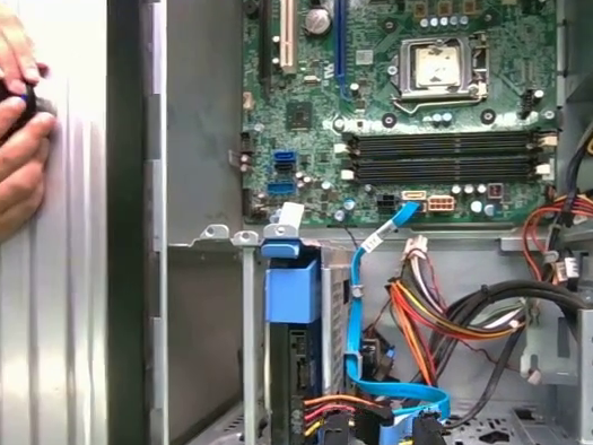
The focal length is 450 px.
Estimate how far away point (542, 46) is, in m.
0.340
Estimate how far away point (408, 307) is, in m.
0.299
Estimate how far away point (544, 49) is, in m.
0.340
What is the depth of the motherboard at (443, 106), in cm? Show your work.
Actual span ≈ 24.8 cm
Edge pixels: (243, 106), (556, 106)
Span in pixels = 556 - 243 = 313 px
Distance from the camera = focal length · actual span / span in pixels = 450 · 24.8 / 313 = 35.7 cm
